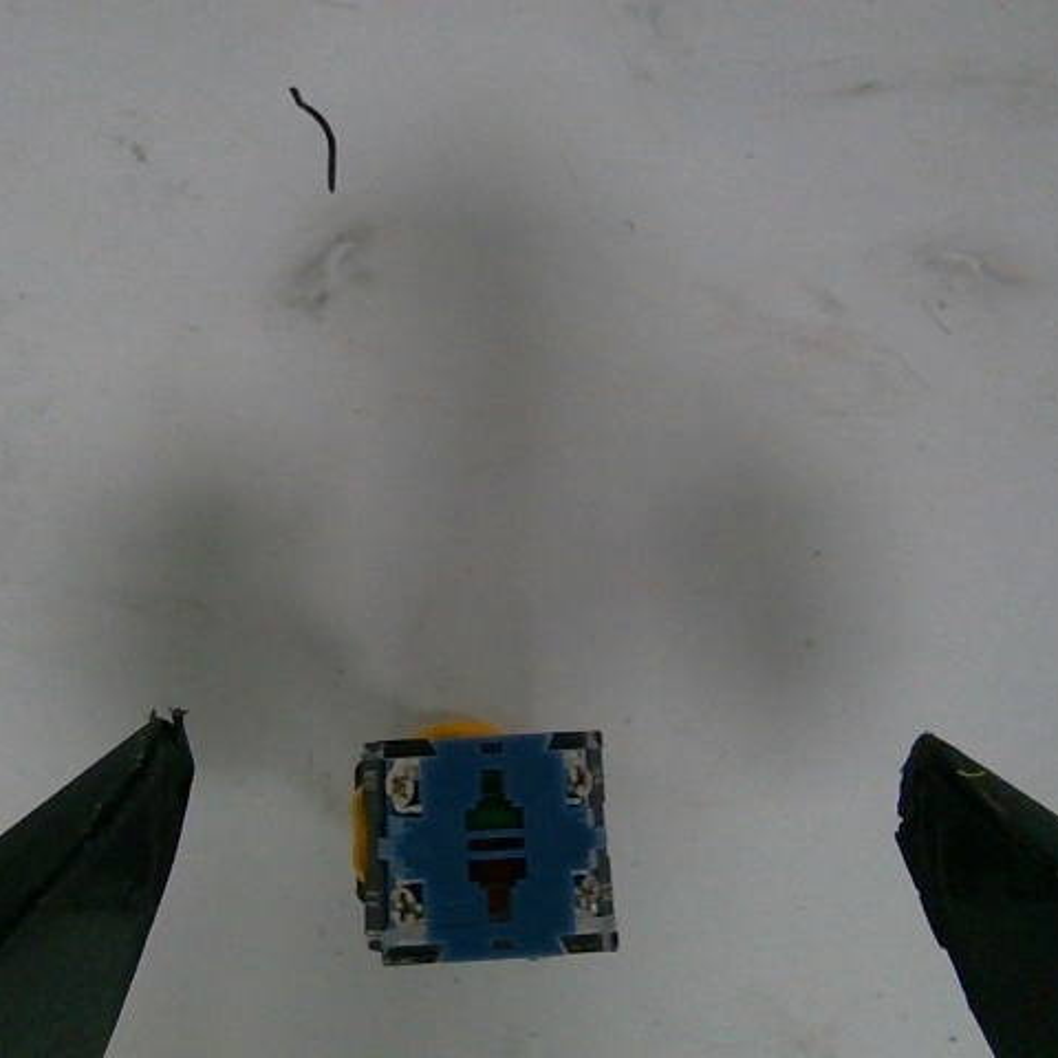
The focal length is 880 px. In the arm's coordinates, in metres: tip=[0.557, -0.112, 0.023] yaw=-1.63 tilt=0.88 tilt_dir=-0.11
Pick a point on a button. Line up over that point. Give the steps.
Button: at (494, 849)
Where the gripper would land: (504, 750)
Error right in the picture ≈ -0.001 m
Error up in the picture ≈ -0.013 m
Picture right, in the arm's axes = (cos(yaw), sin(yaw)) = (cos(-1.63), sin(-1.63)) = (-0.059, -0.998)
Picture up, in the arm's axes = (-sin(yaw), cos(yaw)) = (0.998, -0.059)
Move = error right × picture right + error up × picture up = -0.001 × (-0.059, -0.998) + (-0.013) × (0.998, -0.059) = (-0.013, 0.002) m
Goal = tip + move = (0.557, -0.112) + (-0.013, 0.002) = (0.544, -0.110) m
Length of the move = √((-0.013)² + 0.002²) = 0.013 m
Lined up to begin with (within 0.02 m)? 0.013 < 0.02, so yes
